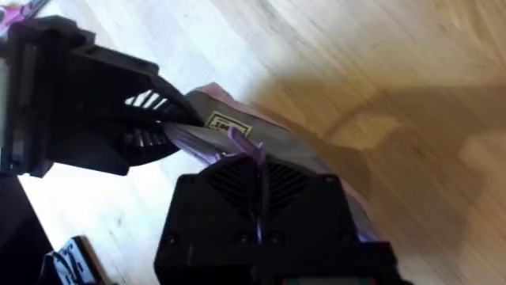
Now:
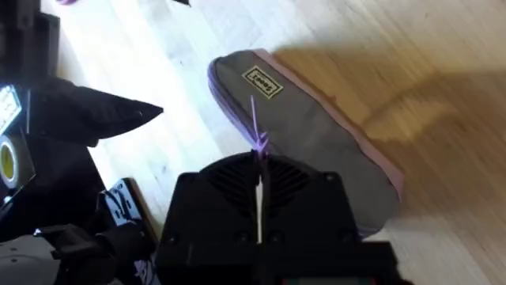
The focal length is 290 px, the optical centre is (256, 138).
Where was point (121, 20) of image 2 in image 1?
hidden
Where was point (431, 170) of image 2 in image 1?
[399, 200]
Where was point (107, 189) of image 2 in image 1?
[56, 251]
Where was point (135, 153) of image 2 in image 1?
[86, 207]
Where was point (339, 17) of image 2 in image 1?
[292, 51]
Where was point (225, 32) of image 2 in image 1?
[177, 71]
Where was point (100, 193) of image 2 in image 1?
[47, 255]
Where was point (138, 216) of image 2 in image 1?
[92, 280]
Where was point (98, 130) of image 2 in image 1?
moved
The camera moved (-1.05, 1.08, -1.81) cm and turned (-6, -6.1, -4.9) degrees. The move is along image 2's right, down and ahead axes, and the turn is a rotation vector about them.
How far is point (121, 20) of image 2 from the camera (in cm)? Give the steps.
Match in image 1: hidden, so can't triangulate
Estimated depth ≈ 47.0 cm
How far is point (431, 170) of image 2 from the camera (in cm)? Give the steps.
Match in image 1: (399, 200)
Lens distortion: small
Corrected for the turn = (399, 200) rotated by (6, 6.1, 4.9) degrees = (431, 185)
Disparity in y = 185 - 170 = 15 px
Pixels from centre = 185 - 138 = 47 px
Depth = (focal length * move down - pixels from centre * move ahead) / disparity = (290 * 1.08 - 47 * (-1.81)) / 15 = (313.2 - (-85.07)) / 15 = 398.27 / 15 = 26.6 cm
